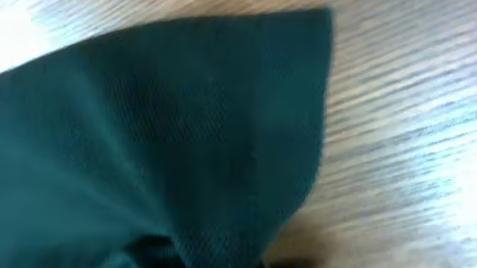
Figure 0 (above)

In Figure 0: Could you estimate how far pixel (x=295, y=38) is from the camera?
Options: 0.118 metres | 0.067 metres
0.118 metres
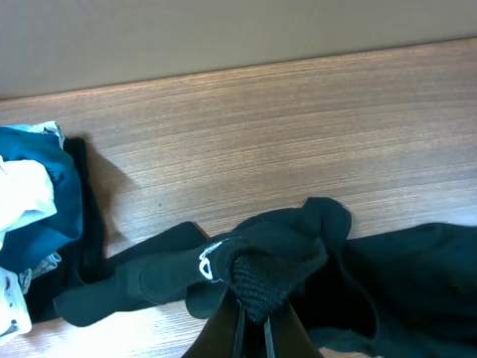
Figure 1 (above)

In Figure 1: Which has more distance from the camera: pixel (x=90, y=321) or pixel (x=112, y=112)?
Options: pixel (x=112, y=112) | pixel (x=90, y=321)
pixel (x=112, y=112)
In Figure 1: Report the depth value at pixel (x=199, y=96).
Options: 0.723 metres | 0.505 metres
0.505 metres
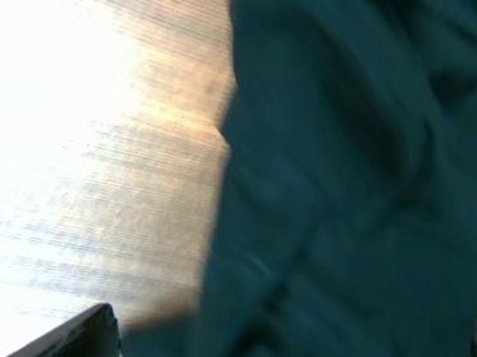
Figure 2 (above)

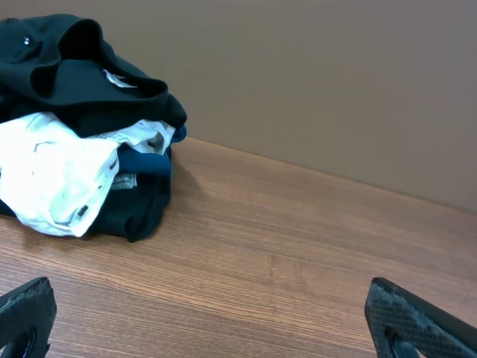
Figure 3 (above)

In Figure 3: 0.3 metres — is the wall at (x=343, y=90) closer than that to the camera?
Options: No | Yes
No
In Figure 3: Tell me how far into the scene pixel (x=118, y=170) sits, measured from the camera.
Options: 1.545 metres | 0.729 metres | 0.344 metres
0.344 metres
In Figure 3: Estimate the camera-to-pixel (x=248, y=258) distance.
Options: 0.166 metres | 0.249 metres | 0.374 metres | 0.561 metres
0.374 metres
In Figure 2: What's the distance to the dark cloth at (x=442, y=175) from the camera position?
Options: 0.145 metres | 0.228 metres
0.228 metres
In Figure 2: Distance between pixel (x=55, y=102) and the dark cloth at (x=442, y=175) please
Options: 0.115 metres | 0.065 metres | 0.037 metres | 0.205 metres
0.205 metres
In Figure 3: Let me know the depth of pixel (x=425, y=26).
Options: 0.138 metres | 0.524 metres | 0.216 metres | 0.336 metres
0.524 metres
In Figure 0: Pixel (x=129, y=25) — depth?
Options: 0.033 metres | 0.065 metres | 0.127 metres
0.127 metres
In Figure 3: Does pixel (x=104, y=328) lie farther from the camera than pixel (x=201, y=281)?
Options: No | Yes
No
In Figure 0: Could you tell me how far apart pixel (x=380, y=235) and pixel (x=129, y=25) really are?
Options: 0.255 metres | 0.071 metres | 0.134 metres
0.134 metres
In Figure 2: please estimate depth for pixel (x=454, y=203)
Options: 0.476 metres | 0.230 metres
0.230 metres
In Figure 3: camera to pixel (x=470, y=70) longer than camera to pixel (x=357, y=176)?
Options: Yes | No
No
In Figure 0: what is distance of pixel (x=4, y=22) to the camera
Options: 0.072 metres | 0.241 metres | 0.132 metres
0.132 metres
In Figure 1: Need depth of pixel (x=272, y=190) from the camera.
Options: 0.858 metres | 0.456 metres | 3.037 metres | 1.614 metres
0.456 metres
